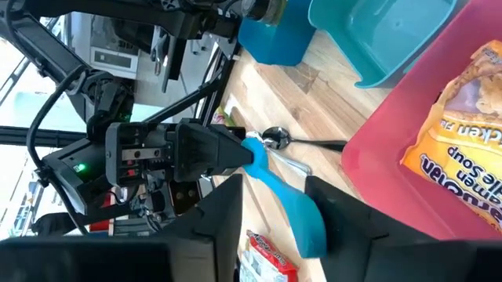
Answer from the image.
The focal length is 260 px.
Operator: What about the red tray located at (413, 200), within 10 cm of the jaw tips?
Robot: no
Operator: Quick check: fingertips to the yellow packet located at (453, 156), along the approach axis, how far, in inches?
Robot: 3.0 in
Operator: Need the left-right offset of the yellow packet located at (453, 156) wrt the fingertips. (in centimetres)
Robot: right by 13.8 cm
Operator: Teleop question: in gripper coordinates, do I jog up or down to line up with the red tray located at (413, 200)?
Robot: down
